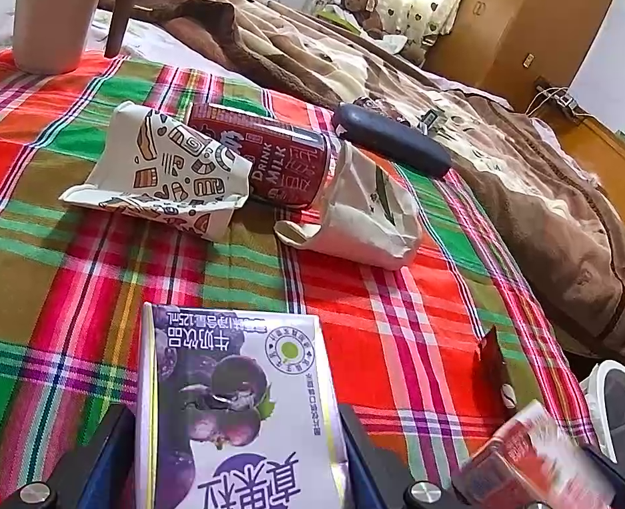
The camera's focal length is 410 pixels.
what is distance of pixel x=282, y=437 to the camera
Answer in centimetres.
Maybe 8.8 cm.
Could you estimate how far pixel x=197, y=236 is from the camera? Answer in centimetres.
The depth is 20.1 cm.
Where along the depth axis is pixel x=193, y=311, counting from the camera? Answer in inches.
4.0 in or so.
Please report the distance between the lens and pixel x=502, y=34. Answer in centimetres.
Roughly 177.2 cm from the viewpoint.
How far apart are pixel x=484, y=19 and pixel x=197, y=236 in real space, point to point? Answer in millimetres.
2459 mm
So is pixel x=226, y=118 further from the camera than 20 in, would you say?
no
